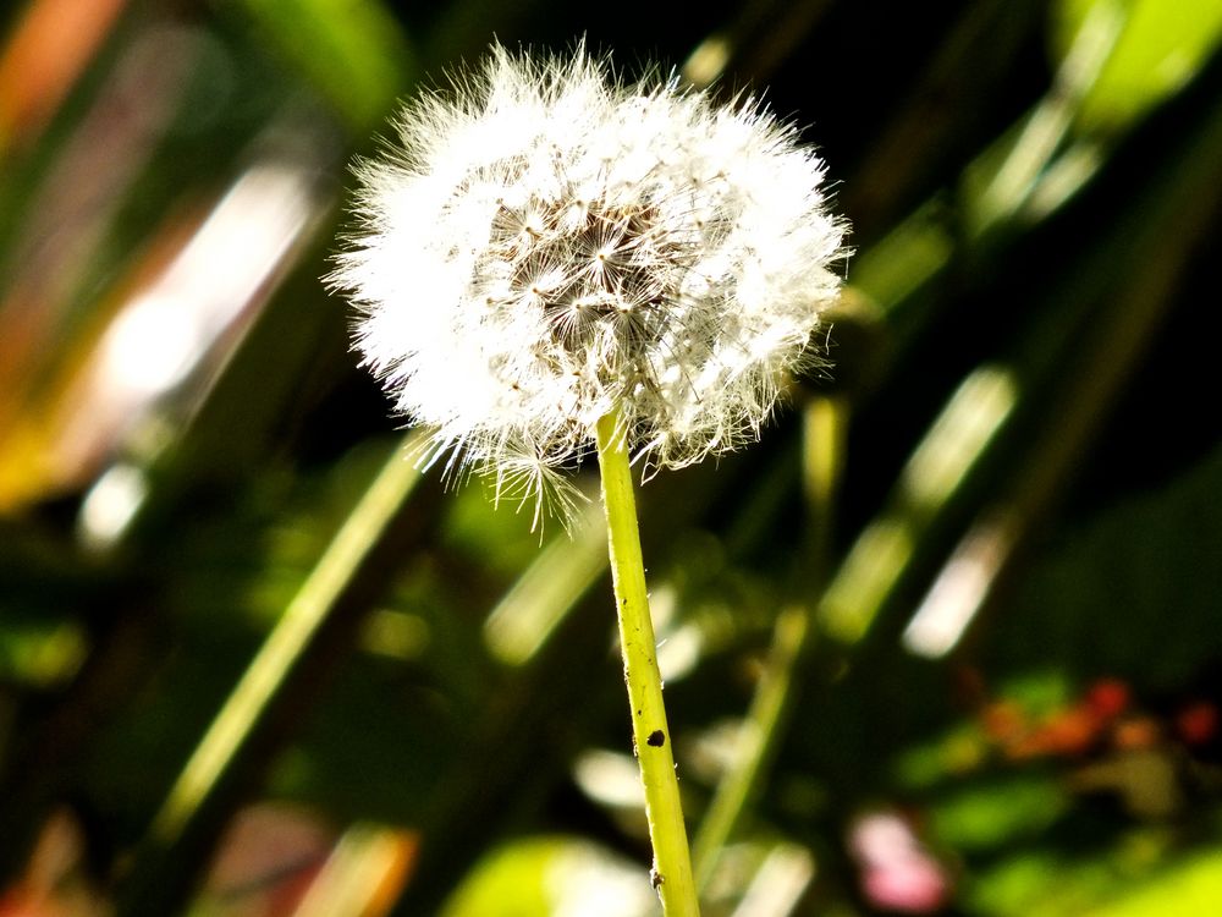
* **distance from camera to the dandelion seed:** 16 cm
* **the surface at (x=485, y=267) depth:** 16 cm
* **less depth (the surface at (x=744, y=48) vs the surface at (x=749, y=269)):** The surface at (x=749, y=269)
